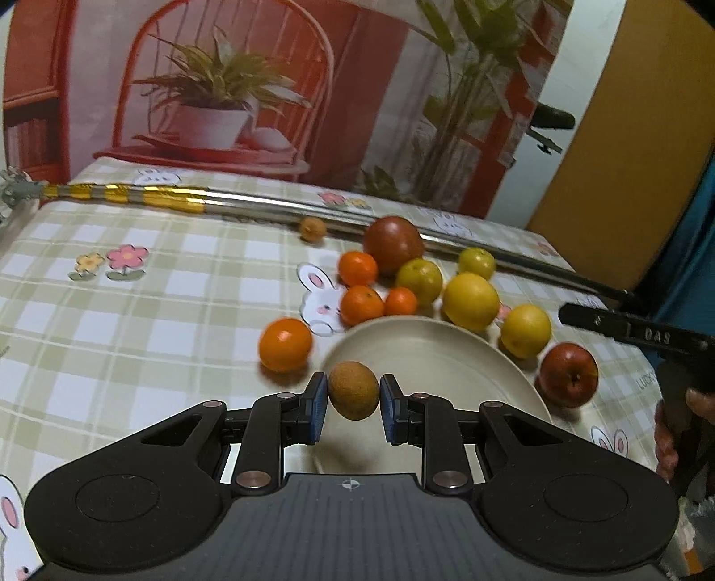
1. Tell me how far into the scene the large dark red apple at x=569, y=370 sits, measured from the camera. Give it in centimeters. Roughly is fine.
roughly 25 centimeters
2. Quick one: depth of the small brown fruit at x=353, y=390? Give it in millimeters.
roughly 140 millimeters
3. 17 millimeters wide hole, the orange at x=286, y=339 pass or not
no
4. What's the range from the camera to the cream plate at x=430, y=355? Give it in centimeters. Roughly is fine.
roughly 27 centimeters
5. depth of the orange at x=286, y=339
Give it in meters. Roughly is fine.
roughly 0.21 meters
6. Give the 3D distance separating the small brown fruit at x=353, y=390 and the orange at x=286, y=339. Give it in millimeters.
roughly 85 millimeters
